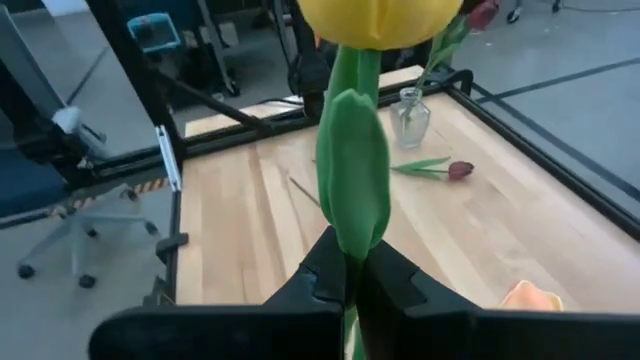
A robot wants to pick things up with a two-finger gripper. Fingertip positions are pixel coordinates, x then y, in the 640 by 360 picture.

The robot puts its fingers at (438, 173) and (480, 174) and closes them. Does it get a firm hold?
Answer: Yes

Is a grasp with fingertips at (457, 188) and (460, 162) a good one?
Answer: No

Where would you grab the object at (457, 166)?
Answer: [[439, 174], [478, 174]]

